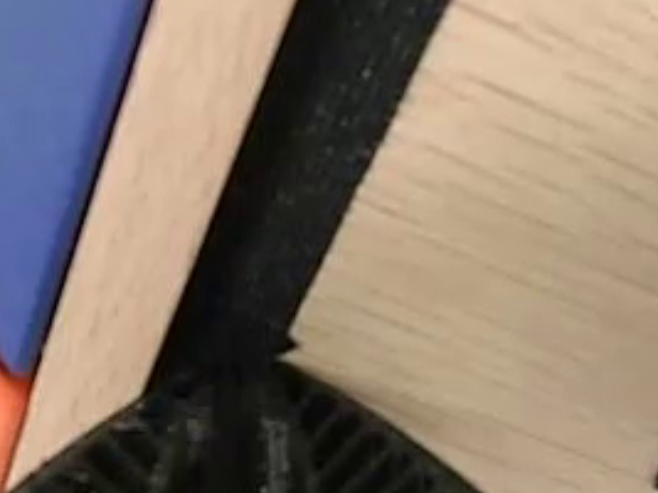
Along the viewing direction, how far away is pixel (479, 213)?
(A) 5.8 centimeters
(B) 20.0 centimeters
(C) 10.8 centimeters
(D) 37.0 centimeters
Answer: (C) 10.8 centimeters
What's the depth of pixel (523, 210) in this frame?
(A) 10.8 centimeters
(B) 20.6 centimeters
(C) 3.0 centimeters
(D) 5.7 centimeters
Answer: (A) 10.8 centimeters
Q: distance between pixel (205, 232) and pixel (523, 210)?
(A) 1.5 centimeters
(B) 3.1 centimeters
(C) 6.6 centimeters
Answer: (B) 3.1 centimeters
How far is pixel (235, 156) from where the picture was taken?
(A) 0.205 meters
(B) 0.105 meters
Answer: (B) 0.105 meters
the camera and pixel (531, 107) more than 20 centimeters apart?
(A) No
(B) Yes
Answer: (A) No
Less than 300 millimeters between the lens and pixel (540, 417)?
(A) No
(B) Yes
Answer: (B) Yes
